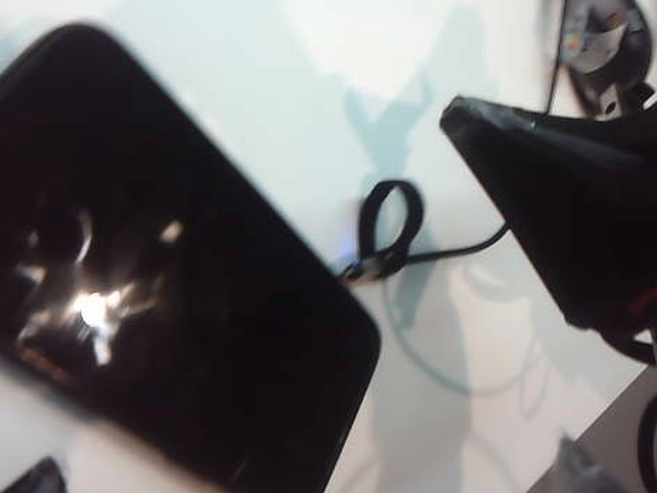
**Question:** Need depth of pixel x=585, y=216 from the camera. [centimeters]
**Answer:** About 20.0 cm

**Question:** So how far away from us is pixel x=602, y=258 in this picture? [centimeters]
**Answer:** About 20.3 cm

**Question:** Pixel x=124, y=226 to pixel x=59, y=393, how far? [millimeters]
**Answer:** About 44 mm

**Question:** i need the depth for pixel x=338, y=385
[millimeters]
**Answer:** About 239 mm

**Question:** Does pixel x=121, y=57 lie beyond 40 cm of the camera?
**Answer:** No

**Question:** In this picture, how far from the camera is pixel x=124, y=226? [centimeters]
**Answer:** About 17.2 cm

